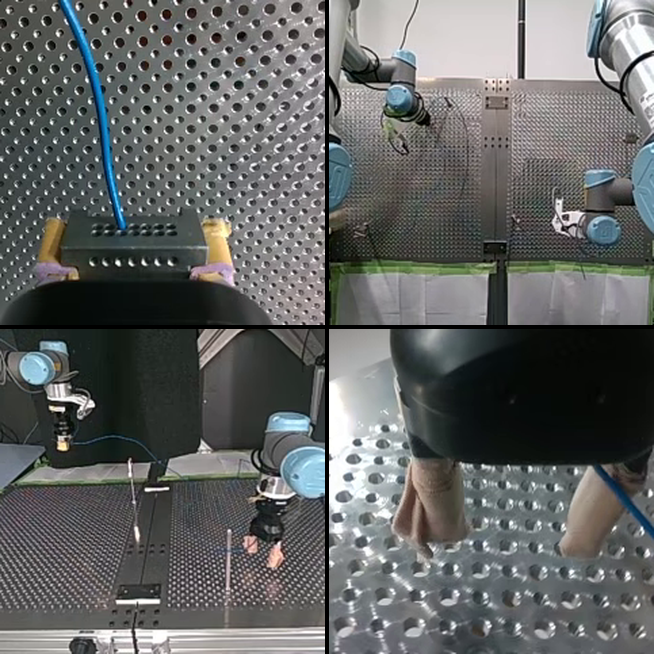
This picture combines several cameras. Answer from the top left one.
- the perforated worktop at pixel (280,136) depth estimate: 0.380 m
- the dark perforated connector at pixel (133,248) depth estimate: 0.112 m
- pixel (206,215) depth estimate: 0.428 m
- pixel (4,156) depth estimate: 0.409 m
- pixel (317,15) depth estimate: 0.331 m
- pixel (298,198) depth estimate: 0.410 m
